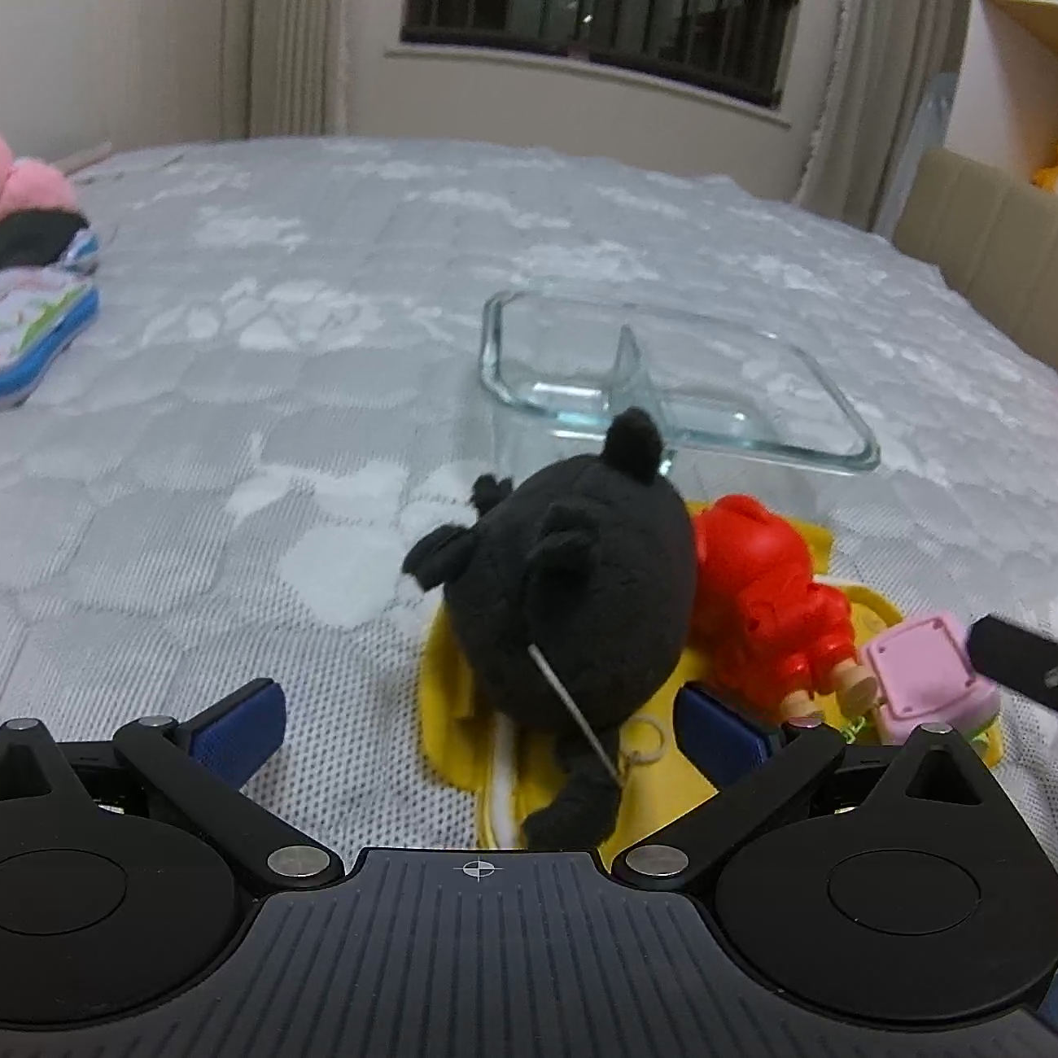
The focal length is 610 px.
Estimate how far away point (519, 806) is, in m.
0.161
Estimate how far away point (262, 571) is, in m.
0.218
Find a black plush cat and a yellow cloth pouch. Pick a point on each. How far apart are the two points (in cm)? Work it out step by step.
Black plush cat: pixel (583, 595), depth ≈ 13.8 cm
Yellow cloth pouch: pixel (461, 692), depth ≈ 17.7 cm
Gap across the image ≈ 4.4 cm
Depth gap = 17.7 - 13.8 = 3.9 cm
Straight-line distance = sqrt(gap across the image^2 + depth gap^2) = sqrt(4.4^2 + 3.9^2) = 5.9 cm
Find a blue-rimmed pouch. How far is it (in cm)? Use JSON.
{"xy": [5, 334], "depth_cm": 28.5}
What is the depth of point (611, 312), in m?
0.323
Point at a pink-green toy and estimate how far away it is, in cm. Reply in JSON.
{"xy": [924, 676], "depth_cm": 16.2}
